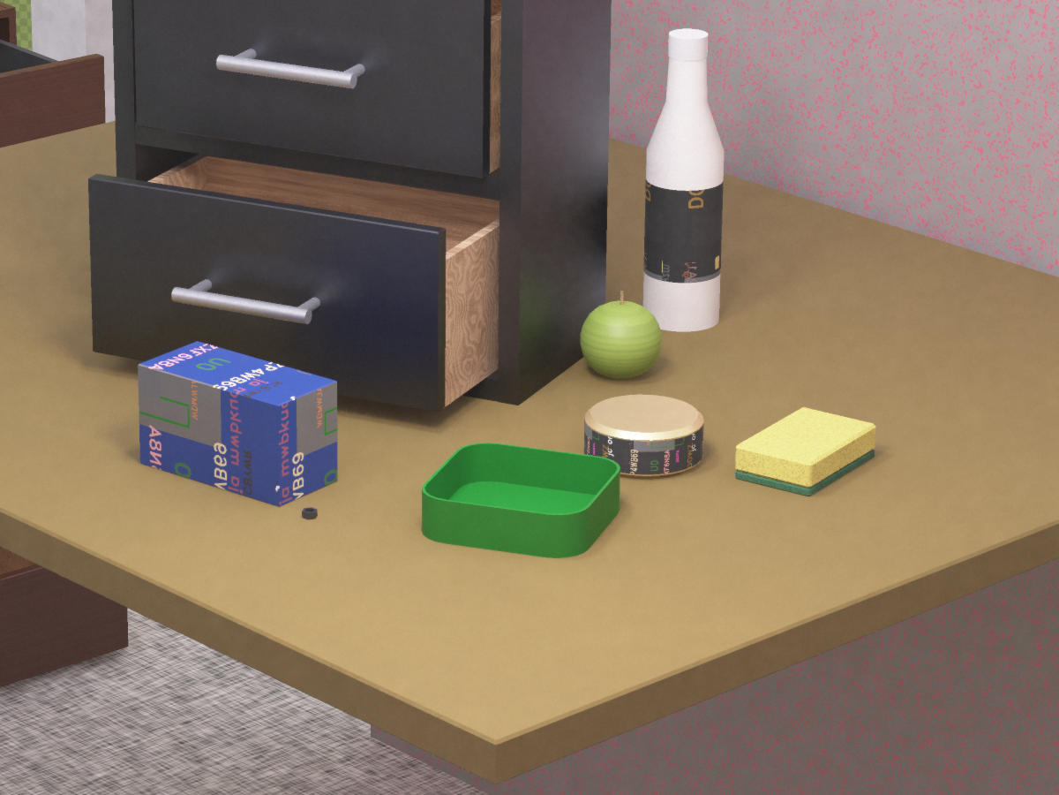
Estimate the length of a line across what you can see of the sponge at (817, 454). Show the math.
Actual size ≈ 8.4 cm
Endpoints: (749, 438), (860, 464)
Size in pixels = √((860 - 749)² + (464 - 438)²) = 114 px
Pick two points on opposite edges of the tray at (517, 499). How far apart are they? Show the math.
Actual size ≈ 13.6 cm
Endpoints: (422, 487), (618, 512)
Size in pixels = √((618 - 422)² + (512 - 487)²) = 198 px
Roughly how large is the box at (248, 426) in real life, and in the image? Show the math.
Actual size ≈ 14.7 cm
Endpoints: (138, 395), (336, 452)
Size in pixels = √((336 - 138)² + (452 - 395)²) = 206 px
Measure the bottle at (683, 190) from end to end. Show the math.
Actual size ≈ 23.7 cm
Endpoints: (680, 331), (688, 29)
Size in pixels = √((688 - 680)² + (331 - 29)²) = 302 px
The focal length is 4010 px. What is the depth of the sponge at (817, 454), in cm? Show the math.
Distance from the camera = focal length · actual size / size in pixels = 4010 · 8.4 / 114 = 295.5 cm
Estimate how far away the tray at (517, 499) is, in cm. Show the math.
Distance from the camera = focal length · actual size / size in pixels = 4010 · 13.6 / 198 = 275.4 cm
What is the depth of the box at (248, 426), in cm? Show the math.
Distance from the camera = focal length · actual size / size in pixels = 4010 · 14.7 / 206 = 286.2 cm
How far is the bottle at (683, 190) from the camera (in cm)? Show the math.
Distance from the camera = focal length · actual size / size in pixels = 4010 · 23.7 / 302 = 314.7 cm
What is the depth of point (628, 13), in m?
3.576
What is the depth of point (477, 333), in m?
2.943
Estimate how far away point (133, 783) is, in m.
3.996
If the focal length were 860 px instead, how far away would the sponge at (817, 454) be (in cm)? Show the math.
Distance from the camera = focal length · actual size / size in pixels = 860 · 8.4 / 114 = 63.4 cm
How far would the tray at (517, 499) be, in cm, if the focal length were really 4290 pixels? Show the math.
Distance from the camera = focal length · actual size / size in pixels = 4290 · 13.6 / 198 = 294.7 cm
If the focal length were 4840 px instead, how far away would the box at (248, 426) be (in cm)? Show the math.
Distance from the camera = focal length · actual size / size in pixels = 4840 · 14.7 / 206 = 345.4 cm
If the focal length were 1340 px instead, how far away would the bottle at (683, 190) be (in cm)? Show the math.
Distance from the camera = focal length · actual size / size in pixels = 1340 · 23.7 / 302 = 105.2 cm
